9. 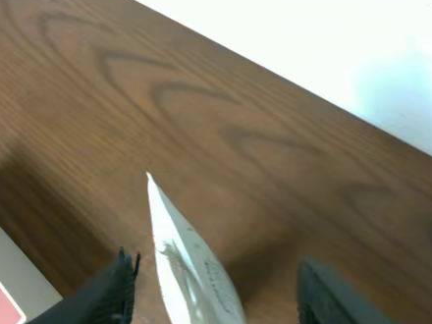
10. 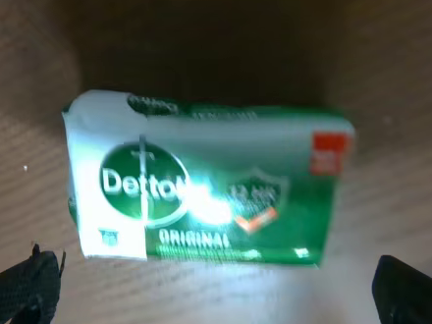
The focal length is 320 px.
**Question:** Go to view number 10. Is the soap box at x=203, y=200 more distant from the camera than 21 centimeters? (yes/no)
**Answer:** No.

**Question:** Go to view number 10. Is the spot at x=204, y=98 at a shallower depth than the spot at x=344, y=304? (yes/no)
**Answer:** Yes.

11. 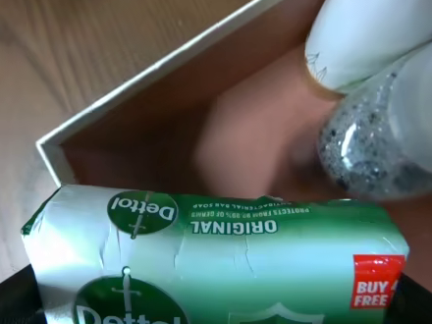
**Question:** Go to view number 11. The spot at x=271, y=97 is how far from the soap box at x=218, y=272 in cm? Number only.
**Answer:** 16.1

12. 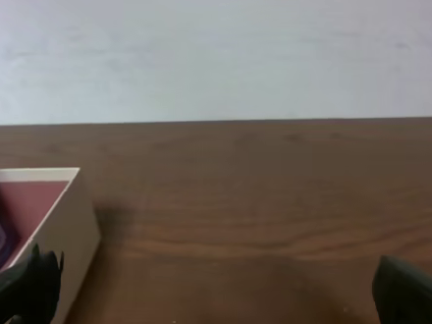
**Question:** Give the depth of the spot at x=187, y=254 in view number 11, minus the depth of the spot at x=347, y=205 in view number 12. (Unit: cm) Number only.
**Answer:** -31.1

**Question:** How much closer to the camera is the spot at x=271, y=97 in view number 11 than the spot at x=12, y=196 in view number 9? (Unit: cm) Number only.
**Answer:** 10.8

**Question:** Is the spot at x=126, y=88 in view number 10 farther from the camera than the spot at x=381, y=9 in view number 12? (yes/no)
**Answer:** No.

